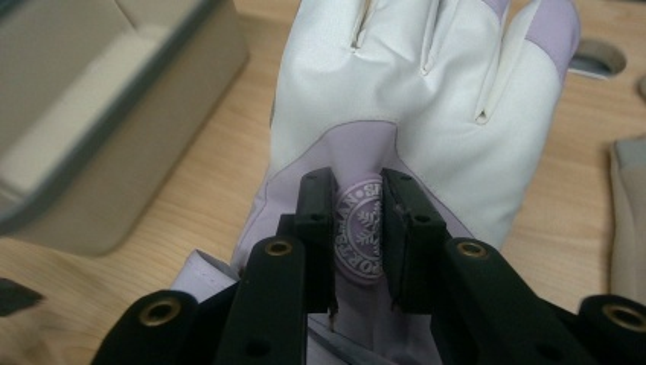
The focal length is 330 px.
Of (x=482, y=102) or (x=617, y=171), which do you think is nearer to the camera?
(x=482, y=102)

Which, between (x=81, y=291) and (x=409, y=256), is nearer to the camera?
(x=409, y=256)

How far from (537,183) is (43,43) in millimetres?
453

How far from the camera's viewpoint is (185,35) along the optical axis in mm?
242

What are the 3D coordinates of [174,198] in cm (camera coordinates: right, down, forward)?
(-12.1, 1.3, 27.1)

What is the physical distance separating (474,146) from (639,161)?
0.18 metres

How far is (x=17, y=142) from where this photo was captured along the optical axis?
0.32 meters

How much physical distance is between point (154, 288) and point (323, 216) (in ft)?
0.69

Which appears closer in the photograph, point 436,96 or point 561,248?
point 436,96

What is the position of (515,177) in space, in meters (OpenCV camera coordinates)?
(0.077, -0.002, 0.131)

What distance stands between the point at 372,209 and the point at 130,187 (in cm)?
21.4

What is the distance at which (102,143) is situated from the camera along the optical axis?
20.8cm

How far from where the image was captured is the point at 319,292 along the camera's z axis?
7.8 centimetres

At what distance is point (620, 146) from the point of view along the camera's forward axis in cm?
22.8

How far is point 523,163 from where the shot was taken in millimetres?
131

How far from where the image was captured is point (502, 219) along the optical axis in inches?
5.18

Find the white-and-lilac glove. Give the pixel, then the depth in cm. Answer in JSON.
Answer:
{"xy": [427, 98], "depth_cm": 12.4}

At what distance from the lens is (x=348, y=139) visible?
0.11 metres
